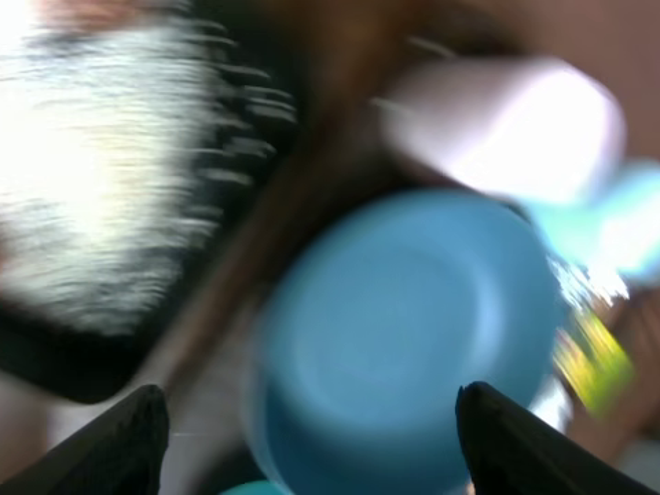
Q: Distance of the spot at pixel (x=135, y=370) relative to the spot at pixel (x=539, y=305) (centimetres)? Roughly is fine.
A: 24 cm
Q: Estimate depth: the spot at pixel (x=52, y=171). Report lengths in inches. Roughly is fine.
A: 8 in
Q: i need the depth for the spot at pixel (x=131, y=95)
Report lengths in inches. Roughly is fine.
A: 8 in
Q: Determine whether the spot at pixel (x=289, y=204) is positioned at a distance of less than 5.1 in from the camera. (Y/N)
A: N
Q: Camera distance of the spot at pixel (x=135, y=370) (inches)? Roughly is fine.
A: 9 in
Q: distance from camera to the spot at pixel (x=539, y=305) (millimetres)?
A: 286 mm
